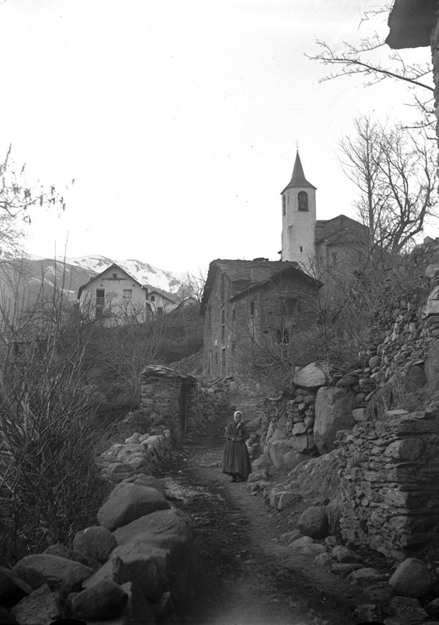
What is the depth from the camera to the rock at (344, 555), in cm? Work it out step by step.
Edge pixels: (331, 551), (361, 560)
Real size parallel to the image plane ≈ 38.0 cm
Apparent size = √((361 - 331)² + (560 - 551)²) = 31 px
Focal length ≈ 540 px
Depth = focal length · real size / apparent size = 540 · 38.0 / 31 = 661.9 cm
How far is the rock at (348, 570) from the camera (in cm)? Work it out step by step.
Edge pixels: (331, 566), (361, 567)
Real size parallel to the image plane ≈ 35.4 cm
Apparent size = √((361 - 331)² + (567 - 566)²) = 30 px
Depth = focal length · real size / apparent size = 540 · 35.4 / 30 = 637.2 cm
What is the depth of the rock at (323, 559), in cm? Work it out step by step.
Edge pixels: (314, 560), (332, 560)
Real size parallel to the image plane ≈ 22.6 cm
Apparent size = 332 - 314 = 18 px
Depth = focal length · real size / apparent size = 540 · 22.6 / 18 = 678.0 cm
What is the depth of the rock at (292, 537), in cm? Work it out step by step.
Edge pixels: (280, 542), (299, 530)
Real size parallel to the image plane ≈ 31.8 cm
Apparent size = √((299 - 280)² + (542 - 530)²) = 22 px
Depth = focal length · real size / apparent size = 540 · 31.8 / 22 = 780.5 cm
